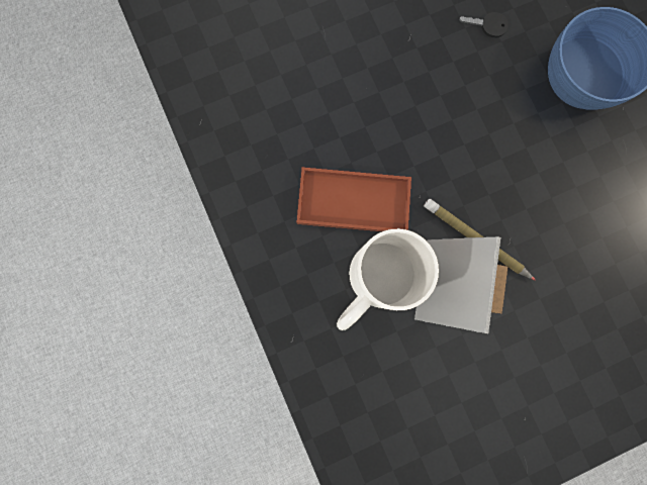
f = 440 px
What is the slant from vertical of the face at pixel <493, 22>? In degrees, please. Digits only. 90
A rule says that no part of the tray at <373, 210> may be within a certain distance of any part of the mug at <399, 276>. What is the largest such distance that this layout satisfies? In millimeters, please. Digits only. 10
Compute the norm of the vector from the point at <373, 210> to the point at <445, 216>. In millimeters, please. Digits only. 74
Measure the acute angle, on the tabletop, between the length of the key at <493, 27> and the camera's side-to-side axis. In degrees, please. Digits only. 9
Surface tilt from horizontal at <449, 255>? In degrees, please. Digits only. 63
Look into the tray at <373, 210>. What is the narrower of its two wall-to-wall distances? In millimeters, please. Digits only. 52
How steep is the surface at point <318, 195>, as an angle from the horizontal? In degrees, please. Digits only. 0
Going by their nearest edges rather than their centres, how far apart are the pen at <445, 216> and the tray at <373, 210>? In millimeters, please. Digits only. 16
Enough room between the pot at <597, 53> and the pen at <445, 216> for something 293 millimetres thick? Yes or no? No.
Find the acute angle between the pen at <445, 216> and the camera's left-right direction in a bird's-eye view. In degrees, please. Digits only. 36
